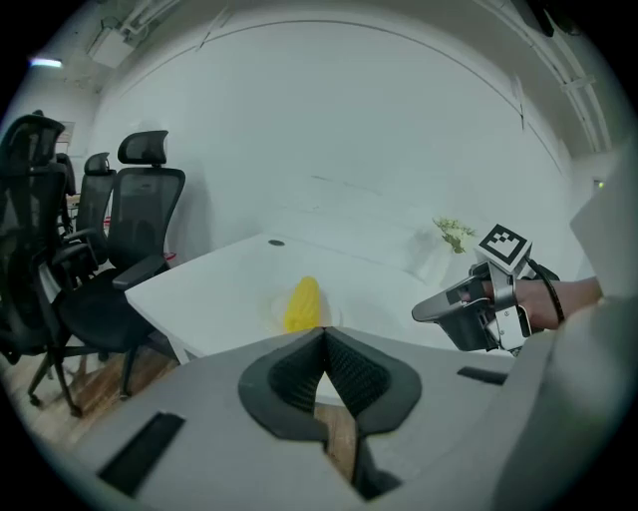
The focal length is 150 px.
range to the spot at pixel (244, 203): 720mm
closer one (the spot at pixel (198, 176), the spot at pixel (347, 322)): The spot at pixel (347, 322)
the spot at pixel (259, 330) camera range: 211mm
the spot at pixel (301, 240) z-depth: 747mm
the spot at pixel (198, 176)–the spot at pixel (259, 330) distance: 994mm
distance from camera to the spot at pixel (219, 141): 629mm
